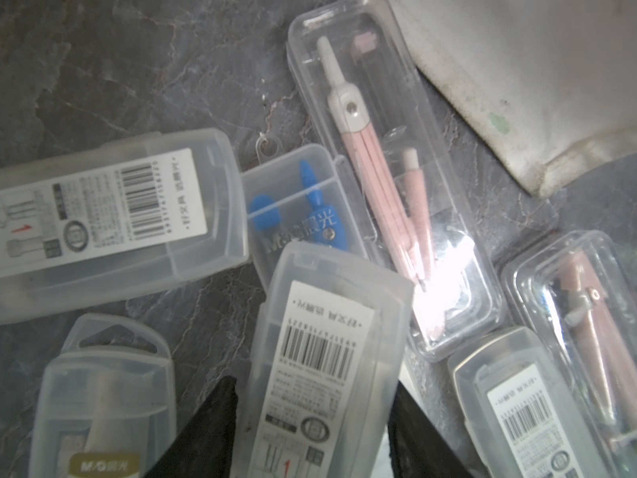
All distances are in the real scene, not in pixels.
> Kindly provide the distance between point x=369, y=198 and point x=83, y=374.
12.8 cm
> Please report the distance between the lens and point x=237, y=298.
10.9 cm
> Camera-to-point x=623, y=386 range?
13.0 cm
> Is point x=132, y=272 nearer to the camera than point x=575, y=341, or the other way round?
point x=132, y=272
